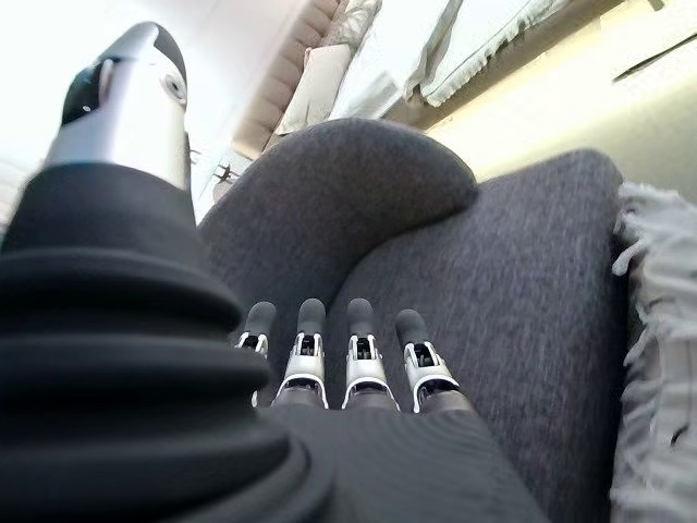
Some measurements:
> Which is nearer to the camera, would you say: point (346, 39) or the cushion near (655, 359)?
the cushion near (655, 359)
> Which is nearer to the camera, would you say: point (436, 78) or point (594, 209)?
point (594, 209)
